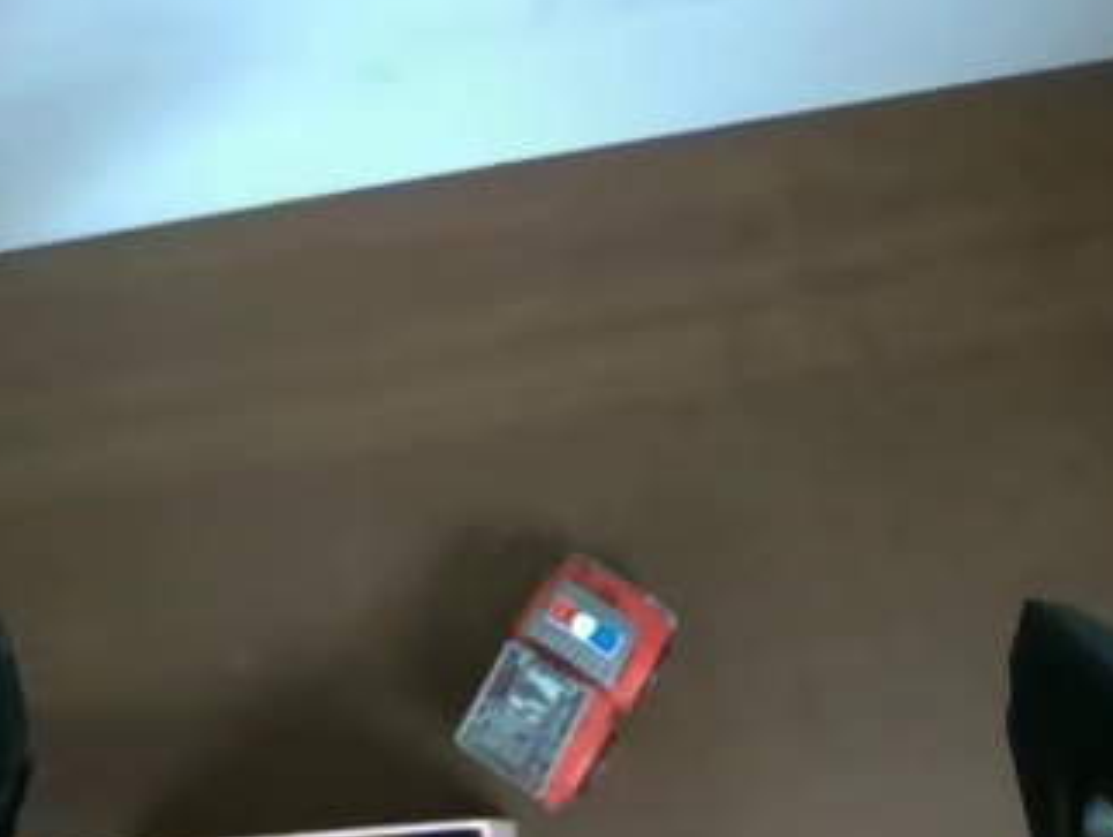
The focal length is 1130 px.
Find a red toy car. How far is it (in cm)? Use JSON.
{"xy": [582, 655], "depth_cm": 44.2}
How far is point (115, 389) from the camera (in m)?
0.594
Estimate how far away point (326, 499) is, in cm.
55.5
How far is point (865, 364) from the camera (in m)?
0.558
